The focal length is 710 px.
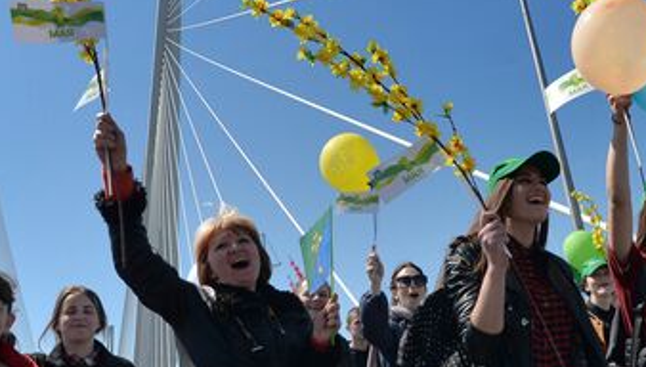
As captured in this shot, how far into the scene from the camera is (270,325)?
2465 mm

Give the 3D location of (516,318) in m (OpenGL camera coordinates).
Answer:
(0.61, -0.42, -2.13)

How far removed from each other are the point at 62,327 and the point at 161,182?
14.2m

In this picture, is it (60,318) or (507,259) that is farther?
(60,318)

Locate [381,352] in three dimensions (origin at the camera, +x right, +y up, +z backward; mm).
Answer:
(395, -1124, -4585)

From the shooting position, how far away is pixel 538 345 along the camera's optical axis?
2.14 meters

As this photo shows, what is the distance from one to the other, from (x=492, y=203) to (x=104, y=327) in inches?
80.3

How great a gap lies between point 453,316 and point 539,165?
25.1 inches

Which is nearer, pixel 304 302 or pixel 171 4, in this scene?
pixel 304 302

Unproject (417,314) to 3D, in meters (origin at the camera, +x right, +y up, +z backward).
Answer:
(0.32, -0.43, -2.27)

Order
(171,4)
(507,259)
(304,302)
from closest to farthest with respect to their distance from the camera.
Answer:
(507,259) < (304,302) < (171,4)

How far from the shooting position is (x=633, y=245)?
2.48m

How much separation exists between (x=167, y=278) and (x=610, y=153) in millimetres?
1593

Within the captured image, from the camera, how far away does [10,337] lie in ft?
8.89

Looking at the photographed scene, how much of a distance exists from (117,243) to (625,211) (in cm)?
172

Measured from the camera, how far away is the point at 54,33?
2536mm

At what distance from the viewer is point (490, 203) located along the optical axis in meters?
2.43

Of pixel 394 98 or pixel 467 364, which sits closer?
pixel 467 364

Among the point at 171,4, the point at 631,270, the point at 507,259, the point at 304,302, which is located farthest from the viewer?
the point at 171,4

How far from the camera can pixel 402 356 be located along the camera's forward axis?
2.29 metres

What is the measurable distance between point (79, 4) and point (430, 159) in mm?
1512

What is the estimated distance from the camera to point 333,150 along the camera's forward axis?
16.1 feet

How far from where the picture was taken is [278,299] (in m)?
2.65
